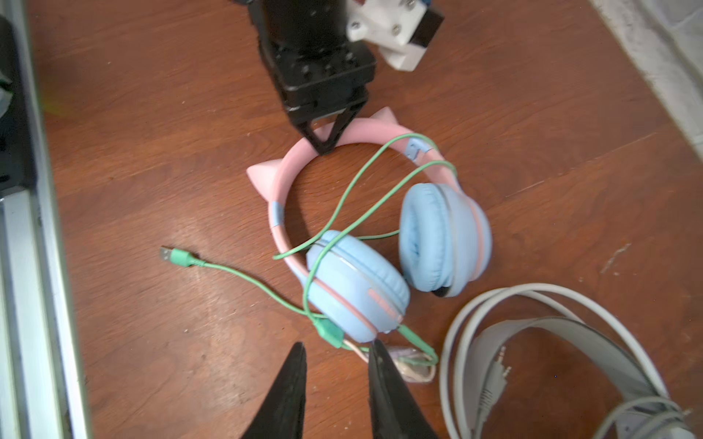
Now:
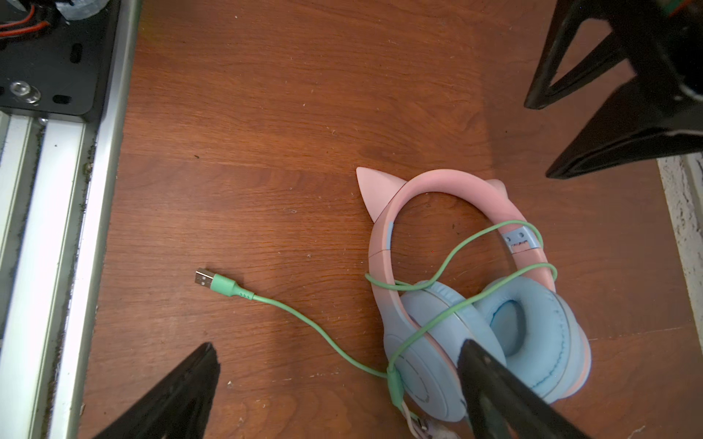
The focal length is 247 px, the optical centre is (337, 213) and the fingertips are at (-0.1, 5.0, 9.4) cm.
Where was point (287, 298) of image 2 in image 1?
[215, 253]
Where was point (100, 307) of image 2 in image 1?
[76, 308]
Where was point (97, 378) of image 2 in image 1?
[91, 355]
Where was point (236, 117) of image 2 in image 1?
[132, 137]
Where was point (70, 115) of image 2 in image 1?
[12, 186]
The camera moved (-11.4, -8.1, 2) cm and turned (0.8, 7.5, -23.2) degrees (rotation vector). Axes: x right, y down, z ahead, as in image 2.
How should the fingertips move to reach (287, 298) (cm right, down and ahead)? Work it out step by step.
In image 1: (215, 253)
Lens distortion: small
Corrected for the turn = (215, 253) rotated by (-0.8, -7.5, 23.2) degrees = (165, 197)
Disparity in x = 165 - 287 = -122 px
Pixels from centre = 165 - 337 = -172 px
Depth = (focal length * move right - pixels from centre * move ahead) / disparity = (247 * (-11.4) - (-172) * 2) / (-122) = (-2815.8 - (-344)) / (-122) = -2471.8 / (-122) = 20.3 cm
Right of the camera: about -4.1 cm
Down from the camera: about 6.5 cm
Offset = (right, down, depth) - fingertips = (-4.1, 6.5, 20.3) - (-0.1, 5.0, 9.4) = (-4.0, 1.5, 10.9) cm
Would the fingertips close on that exact spot? no
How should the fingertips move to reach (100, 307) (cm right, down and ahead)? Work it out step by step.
In image 1: (76, 308)
Lens distortion: small
Corrected for the turn = (76, 308) rotated by (-0.8, -7.5, 23.2) degrees = (-26, 191)
Disparity in x = -26 - 100 = -126 px
Pixels from centre = -26 - 337 = -363 px
Depth = (focal length * move right - pixels from centre * move ahead) / disparity = (247 * (-11.4) - (-363) * 2) / (-126) = (-2815.8 - (-726)) / (-126) = -2089.8 / (-126) = 16.6 cm
Right of the camera: about -15.9 cm
Down from the camera: about 5.9 cm
Offset = (right, down, depth) - fingertips = (-15.9, 5.9, 16.6) - (-0.1, 5.0, 9.4) = (-15.8, 0.9, 7.2) cm
Would the fingertips close on that exact spot? no
